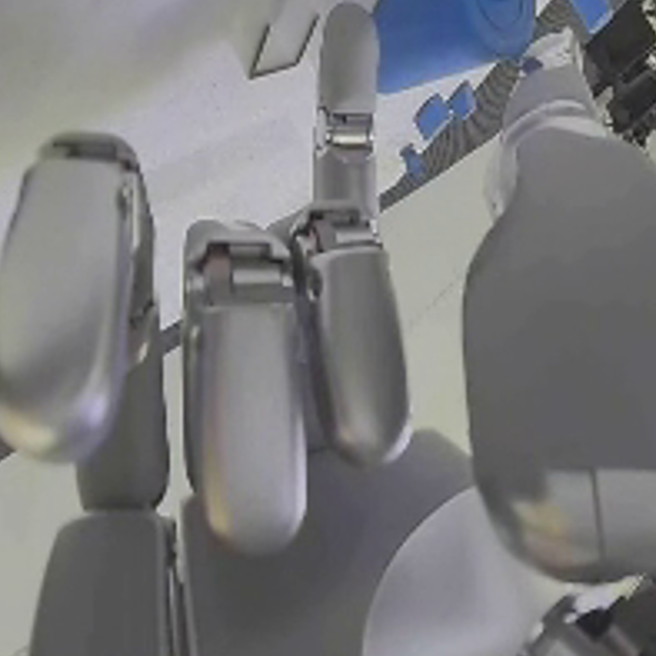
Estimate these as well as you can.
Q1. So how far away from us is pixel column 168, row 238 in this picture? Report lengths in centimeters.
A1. 20.9 centimeters

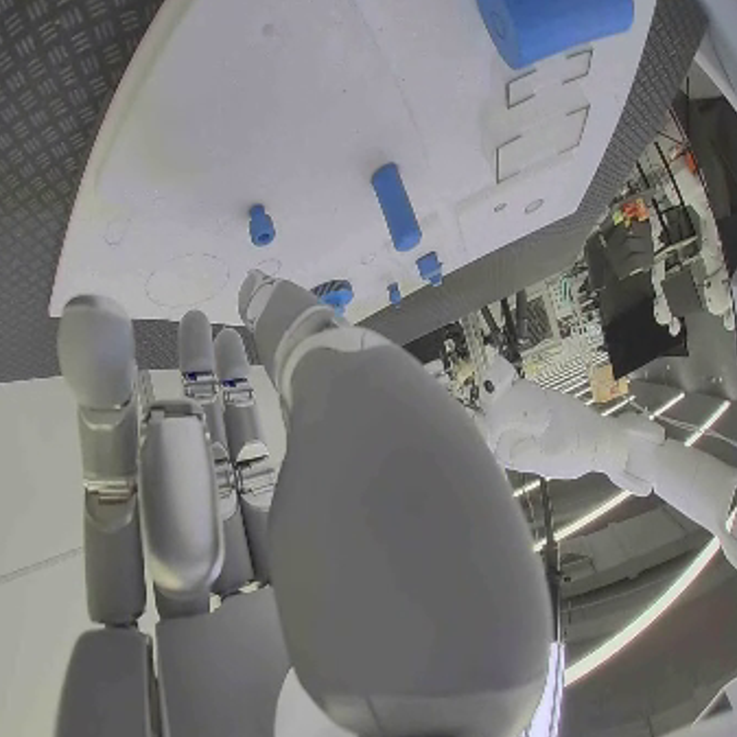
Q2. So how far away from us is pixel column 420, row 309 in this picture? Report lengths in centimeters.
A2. 54.7 centimeters

